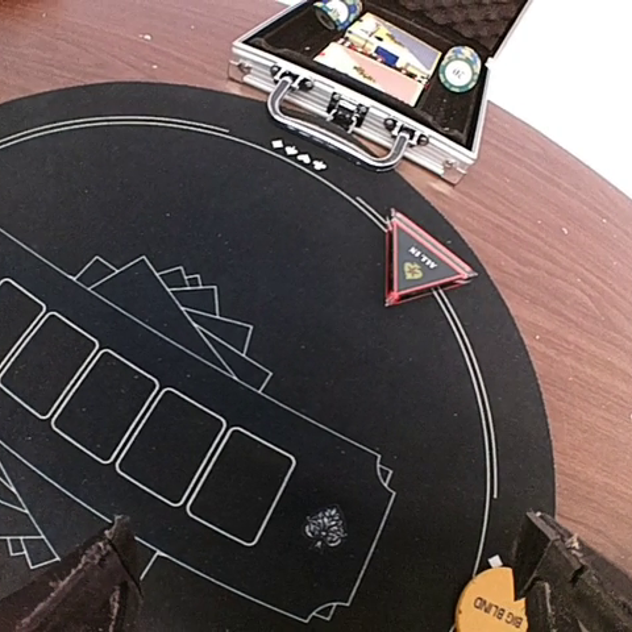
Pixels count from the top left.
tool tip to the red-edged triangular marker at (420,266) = 20.1 centimetres
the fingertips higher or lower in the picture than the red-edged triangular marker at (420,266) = lower
